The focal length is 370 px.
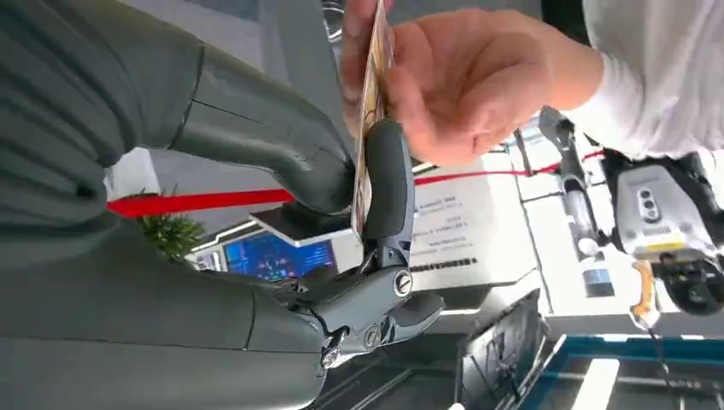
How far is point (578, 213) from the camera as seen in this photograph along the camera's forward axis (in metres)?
1.624

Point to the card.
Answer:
[369,112]

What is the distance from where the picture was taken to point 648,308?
1.407 m

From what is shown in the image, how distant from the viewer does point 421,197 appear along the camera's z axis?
549.7 cm

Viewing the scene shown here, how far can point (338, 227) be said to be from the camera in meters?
1.086

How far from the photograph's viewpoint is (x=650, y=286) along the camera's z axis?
4.618 feet

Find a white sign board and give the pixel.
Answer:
[465, 231]

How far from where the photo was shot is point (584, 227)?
63.26 inches

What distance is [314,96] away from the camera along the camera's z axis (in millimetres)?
1259

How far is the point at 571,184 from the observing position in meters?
1.643
